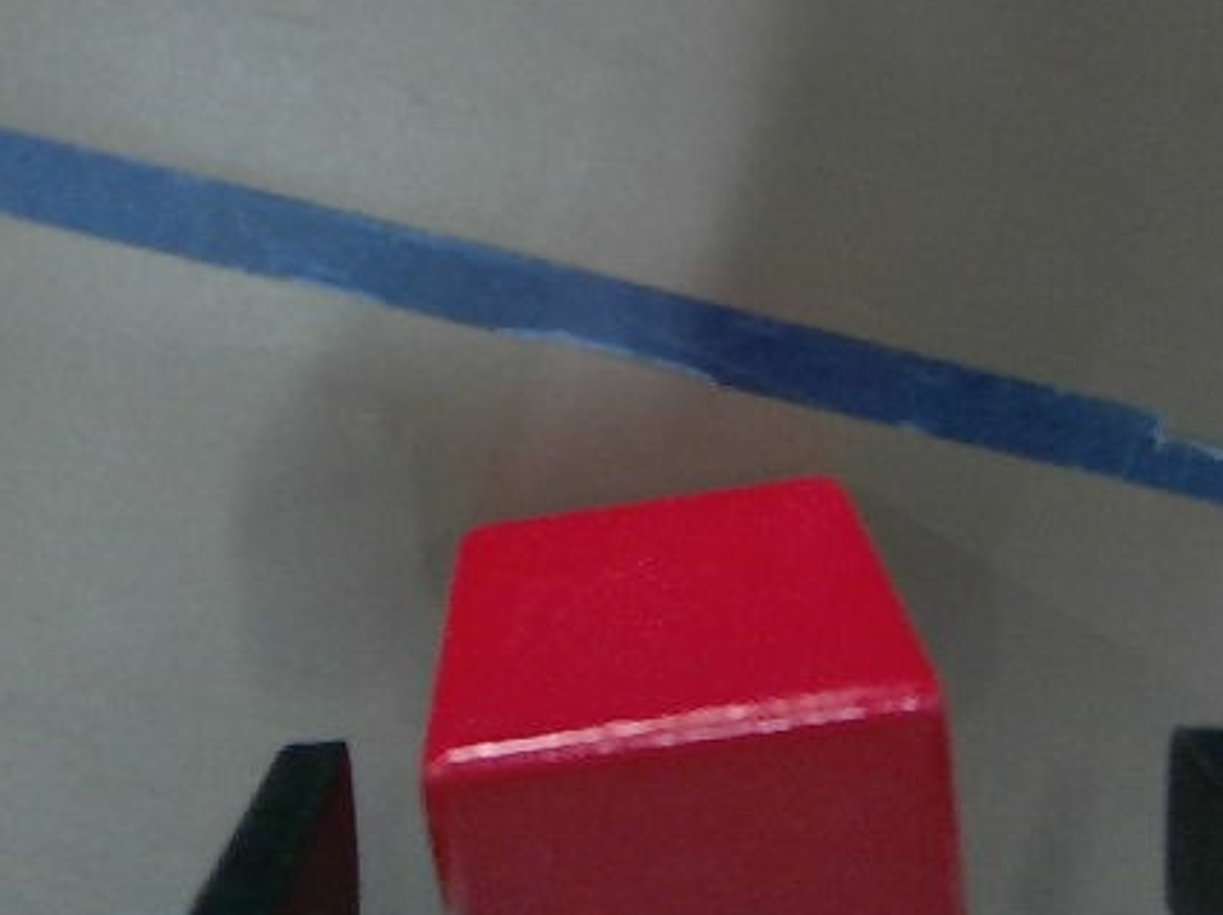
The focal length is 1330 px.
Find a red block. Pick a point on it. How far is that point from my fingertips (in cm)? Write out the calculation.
Where the fingertips would meet: at (749, 764), depth ≈ 16.0 cm
Red block: at (686, 772), depth ≈ 12.2 cm
Forward = object depth - fingertip depth = 12.2 - 16.0 = -3.8 cm
Right of the fingertips ≈ -0.9 cm
Down from the fingertips ≈ -1.3 cm
Distance = √(forward² + right² + down²) = √((-3.8)² + (-0.9)² + (-1.3)²) = 4.1 cm
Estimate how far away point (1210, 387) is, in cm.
16.9
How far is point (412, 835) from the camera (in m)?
0.183
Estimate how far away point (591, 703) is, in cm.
12.7
